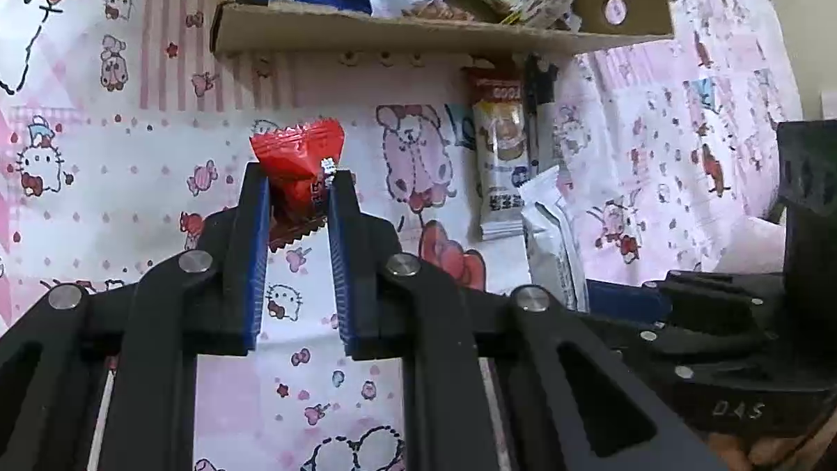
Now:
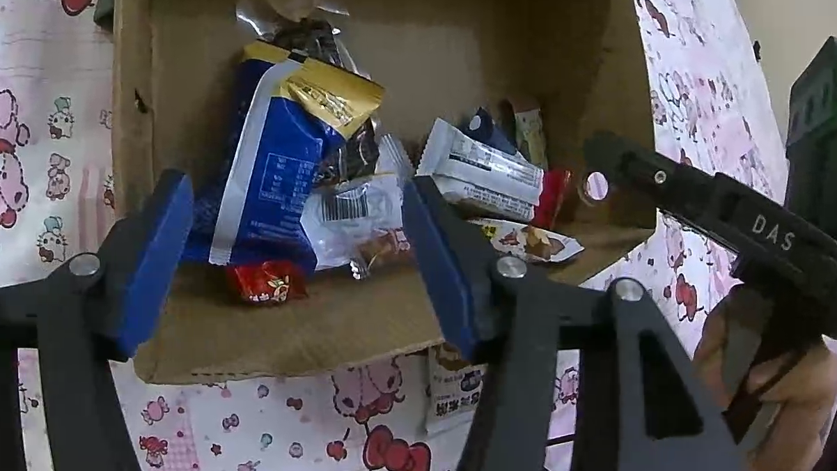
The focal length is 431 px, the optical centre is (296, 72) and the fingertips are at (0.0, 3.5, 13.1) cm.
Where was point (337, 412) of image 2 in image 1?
[391, 195]
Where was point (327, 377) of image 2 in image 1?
[380, 152]
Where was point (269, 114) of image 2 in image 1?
out of view
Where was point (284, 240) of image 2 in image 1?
out of view
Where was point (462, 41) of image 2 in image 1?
out of view
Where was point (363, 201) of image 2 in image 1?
out of view
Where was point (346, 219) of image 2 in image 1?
out of view
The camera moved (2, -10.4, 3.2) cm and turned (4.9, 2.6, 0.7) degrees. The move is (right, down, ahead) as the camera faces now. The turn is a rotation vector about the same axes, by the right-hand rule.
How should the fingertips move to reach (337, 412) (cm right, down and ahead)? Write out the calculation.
In image 1: (391, 195)
Lens distortion: too large to triangulate
Estimated depth: about 18.3 cm
Right of the camera: about 2.2 cm
Down from the camera: about 18.8 cm
Offset = (right, down, depth) - fingertips = (2.2, 18.8, 18.3) - (0.0, 3.5, 13.1) = (2.2, 15.3, 5.2) cm
Would closing now pinch that exact spot? no
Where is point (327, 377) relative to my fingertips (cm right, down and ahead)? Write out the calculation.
In image 1: (380, 152)
Lens distortion: too large to triangulate
Estimated depth: about 19.2 cm
Right of the camera: about 1.7 cm
Down from the camera: about 16.7 cm
Offset = (right, down, depth) - fingertips = (1.7, 16.7, 19.2) - (0.0, 3.5, 13.1) = (1.7, 13.2, 6.1) cm
Would closing now pinch that exact spot? no
